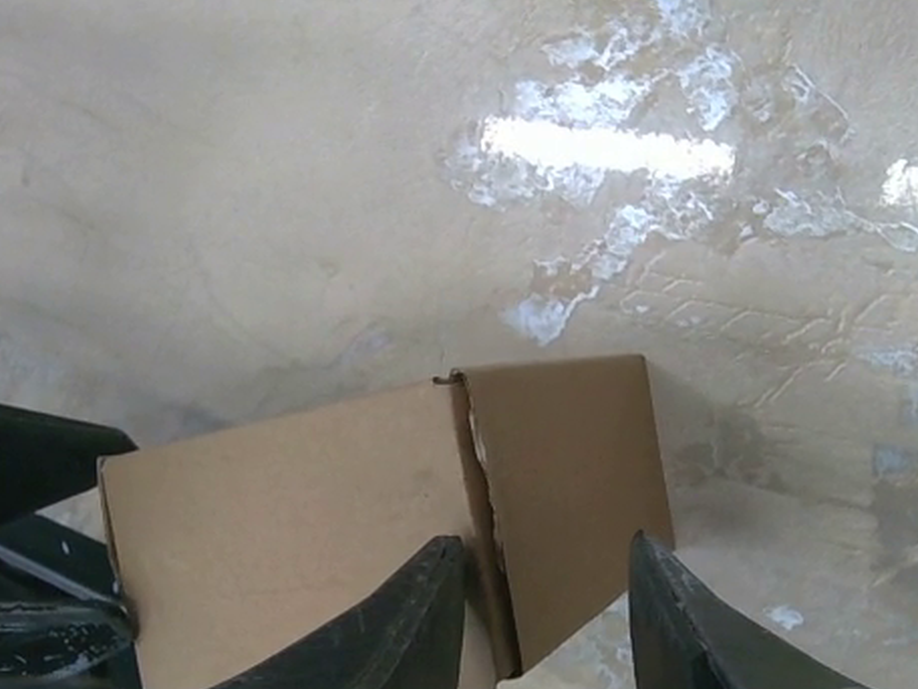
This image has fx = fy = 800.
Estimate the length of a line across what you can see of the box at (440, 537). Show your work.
Actual size ≈ 14.3 cm
Edges: (136, 614), (663, 482)
Size in pixels = √((663 − 136)² + (614 − 482)²) = 543 px
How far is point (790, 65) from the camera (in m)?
0.207
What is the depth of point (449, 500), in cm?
15.1
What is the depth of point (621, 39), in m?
0.225
